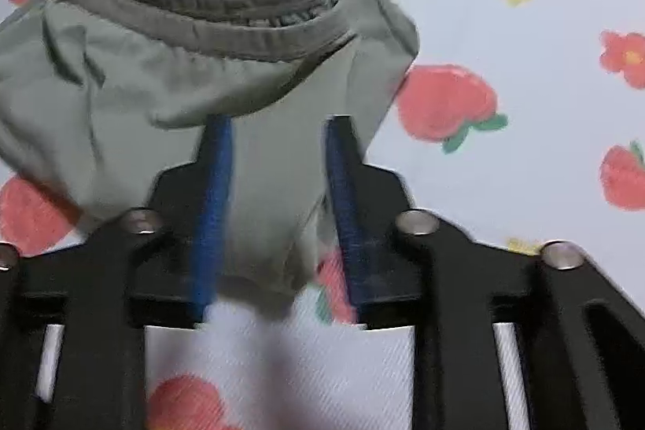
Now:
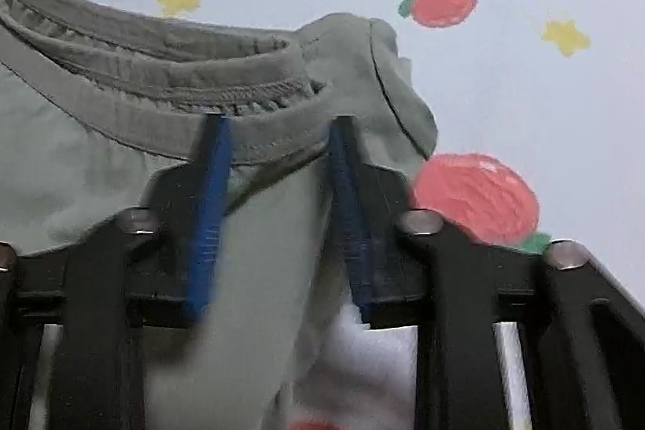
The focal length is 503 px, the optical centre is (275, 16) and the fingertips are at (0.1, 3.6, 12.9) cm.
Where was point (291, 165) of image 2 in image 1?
[325, 53]
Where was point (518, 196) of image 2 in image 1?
[481, 91]
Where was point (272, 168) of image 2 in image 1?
[311, 59]
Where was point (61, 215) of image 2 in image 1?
[155, 110]
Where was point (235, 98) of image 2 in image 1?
[279, 12]
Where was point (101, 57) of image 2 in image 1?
out of view
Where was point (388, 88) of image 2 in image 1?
[386, 8]
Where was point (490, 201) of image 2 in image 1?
[459, 95]
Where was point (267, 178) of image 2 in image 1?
[309, 67]
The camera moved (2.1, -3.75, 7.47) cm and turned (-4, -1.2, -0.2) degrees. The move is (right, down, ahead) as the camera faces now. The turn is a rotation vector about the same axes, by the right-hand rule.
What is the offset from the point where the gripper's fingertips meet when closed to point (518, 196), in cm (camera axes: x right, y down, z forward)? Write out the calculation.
Same point in image 1: (481, 91)
Lens distortion: too large to triangulate
Depth by eye ≈ 13.7 cm
Right of the camera ≈ 7.6 cm
Down from the camera ≈ 5.6 cm
From the fingertips = (right, down, depth) − fingertips = (7.6, 5.6, 13.7) − (0.1, 3.6, 12.9) = (7.5, 2.0, 0.8) cm
Between the fingers? no
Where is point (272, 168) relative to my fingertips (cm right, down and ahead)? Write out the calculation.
Same point in image 1: (311, 59)
Lens distortion: small
Without the rotation = (311, 59) rotated by (4, 1.2, 0.2) degrees = (321, 24)
Parallax in y = 24 − 168 = -144 px
Pixels from centre = 24 − 16 = 8 px
Depth = (focal length × move down − pixels from centre × move ahead) ÷ parallax = (503 × (-3.75) − 8 × 7.47) ÷ (-144) = (-1886.25 − 59.76) ÷ (-144) = -1946.01 ÷ (-144) = 13.5 cm
Right of the camera = (x − centre x) × depth ÷ focal length = (272 − 275) × 13.5 ÷ 503 = -0.1 cm
Down from the camera = (y − centre y) × depth ÷ focal length = (168 − 16) × 13.5 ÷ 503 = 4.1 cm
From the fingertips = (right, down, depth) − fingertips = (-0.1, 4.1, 13.5) − (0.1, 3.6, 12.9) = (-0.2, 0.5, 0.6) cm
Between the fingers? yes
